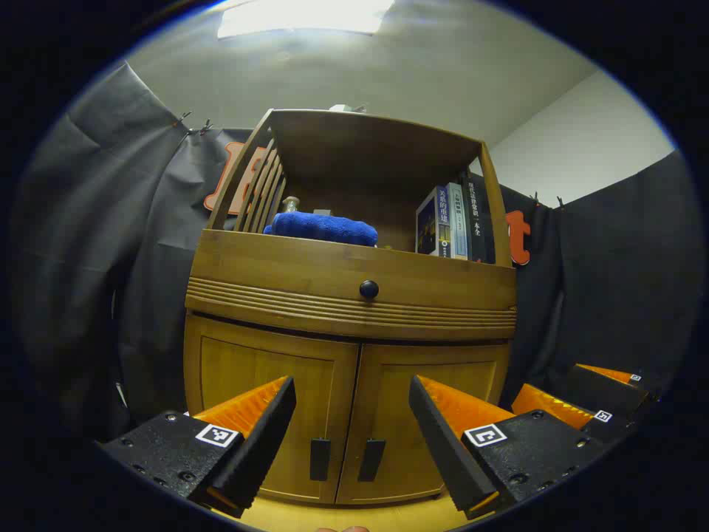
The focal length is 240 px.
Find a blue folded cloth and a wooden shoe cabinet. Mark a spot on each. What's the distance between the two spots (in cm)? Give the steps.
Blue folded cloth: pixel (323, 227), depth ≈ 36.4 cm
Wooden shoe cabinet: pixel (354, 295), depth ≈ 30.5 cm
Offset in the image plane ≈ 12.3 cm
Depth offset = 36.4 - 30.5 = 5.9 cm
Total distance = √(offset in the image plane² + depth offset²) = √(12.3² + 5.9²) = 13.6 cm
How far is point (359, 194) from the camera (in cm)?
74.3
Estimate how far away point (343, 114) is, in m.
0.474
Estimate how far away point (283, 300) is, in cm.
29.6
